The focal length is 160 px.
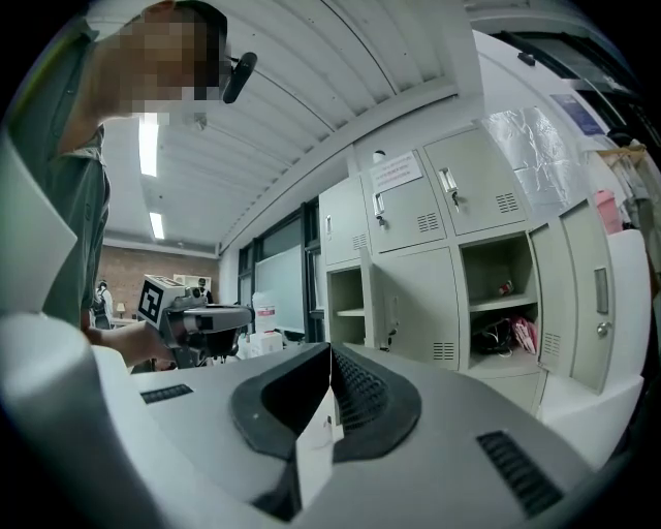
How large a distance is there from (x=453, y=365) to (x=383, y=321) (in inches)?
11.33

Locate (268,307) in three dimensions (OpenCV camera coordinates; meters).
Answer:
(-0.728, 0.467, 1.642)

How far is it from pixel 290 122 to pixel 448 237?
171.1 cm

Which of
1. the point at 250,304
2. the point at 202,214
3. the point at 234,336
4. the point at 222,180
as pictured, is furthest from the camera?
the point at 250,304

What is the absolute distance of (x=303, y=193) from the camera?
1930mm

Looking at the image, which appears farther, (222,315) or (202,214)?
(202,214)

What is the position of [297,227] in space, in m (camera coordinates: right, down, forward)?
(-0.543, -0.583, 2.341)

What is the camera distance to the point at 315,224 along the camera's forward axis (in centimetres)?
211.9

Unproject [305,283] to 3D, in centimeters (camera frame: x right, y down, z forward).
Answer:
(-34.1, 22.0, 188.0)

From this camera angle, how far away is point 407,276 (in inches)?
20.81

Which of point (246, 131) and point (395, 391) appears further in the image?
point (246, 131)

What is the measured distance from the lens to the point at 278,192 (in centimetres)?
200.4

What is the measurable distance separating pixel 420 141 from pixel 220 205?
2977 mm

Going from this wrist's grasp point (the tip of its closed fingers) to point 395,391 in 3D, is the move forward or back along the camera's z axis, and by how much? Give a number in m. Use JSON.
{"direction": "back", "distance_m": 0.058}

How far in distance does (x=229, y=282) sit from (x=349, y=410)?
417.3cm

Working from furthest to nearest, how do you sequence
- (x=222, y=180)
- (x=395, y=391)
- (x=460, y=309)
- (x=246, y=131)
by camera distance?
(x=222, y=180), (x=246, y=131), (x=460, y=309), (x=395, y=391)

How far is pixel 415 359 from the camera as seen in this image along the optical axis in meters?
0.470

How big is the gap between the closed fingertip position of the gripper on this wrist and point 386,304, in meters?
0.514

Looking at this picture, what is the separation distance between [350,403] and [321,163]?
1907mm

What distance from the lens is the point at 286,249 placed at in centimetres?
246.9

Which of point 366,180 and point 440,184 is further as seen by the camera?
point 366,180

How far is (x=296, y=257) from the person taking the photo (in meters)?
2.165

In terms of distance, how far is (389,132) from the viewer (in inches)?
42.74

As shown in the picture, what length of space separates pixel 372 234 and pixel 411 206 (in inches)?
7.53

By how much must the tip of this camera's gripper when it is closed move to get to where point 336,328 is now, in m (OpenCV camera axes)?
(0.022, 0.264, 0.655)

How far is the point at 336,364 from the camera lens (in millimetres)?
96

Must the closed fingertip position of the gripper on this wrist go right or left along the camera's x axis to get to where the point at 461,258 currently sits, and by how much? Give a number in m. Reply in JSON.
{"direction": "right", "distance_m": 0.417}
